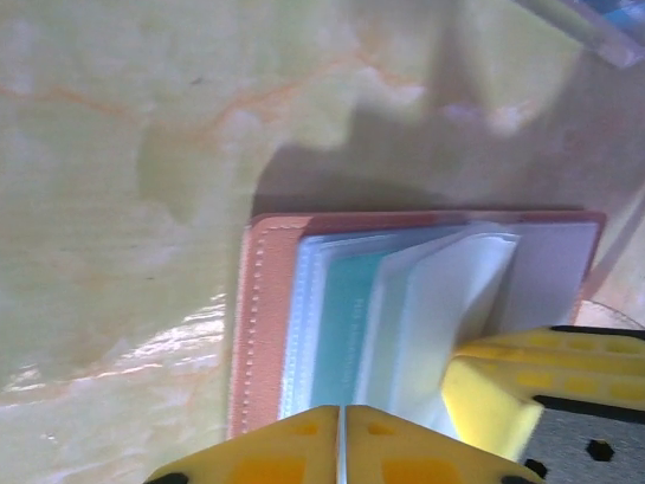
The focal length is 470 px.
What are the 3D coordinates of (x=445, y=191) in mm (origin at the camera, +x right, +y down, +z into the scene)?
(38, -16, 141)

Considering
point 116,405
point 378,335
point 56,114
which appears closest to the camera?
point 56,114

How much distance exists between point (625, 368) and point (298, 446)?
0.116 meters

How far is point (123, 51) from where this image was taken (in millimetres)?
86

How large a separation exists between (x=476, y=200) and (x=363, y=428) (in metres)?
0.096

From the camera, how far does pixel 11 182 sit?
8.3cm

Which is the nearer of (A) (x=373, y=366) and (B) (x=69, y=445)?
(B) (x=69, y=445)

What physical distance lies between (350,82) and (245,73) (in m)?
0.027

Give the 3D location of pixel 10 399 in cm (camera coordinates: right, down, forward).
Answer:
(-6.2, 3.1, 9.3)

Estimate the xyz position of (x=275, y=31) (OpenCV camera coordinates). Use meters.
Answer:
(-0.010, -0.045, 0.099)

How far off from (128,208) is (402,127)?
2.84 inches

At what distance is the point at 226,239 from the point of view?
108 millimetres

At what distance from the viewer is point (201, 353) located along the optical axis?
0.113 meters

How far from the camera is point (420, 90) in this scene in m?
0.125

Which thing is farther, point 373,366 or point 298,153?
point 373,366

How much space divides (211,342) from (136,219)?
0.118 ft

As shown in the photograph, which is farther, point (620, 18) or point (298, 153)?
point (620, 18)

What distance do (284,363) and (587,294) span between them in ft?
0.531

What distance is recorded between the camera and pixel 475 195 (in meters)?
0.149

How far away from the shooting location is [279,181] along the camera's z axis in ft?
0.363

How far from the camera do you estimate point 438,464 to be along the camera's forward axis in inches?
2.69

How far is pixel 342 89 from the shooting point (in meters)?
0.112

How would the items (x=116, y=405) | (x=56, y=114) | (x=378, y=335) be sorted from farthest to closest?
(x=378, y=335) → (x=116, y=405) → (x=56, y=114)
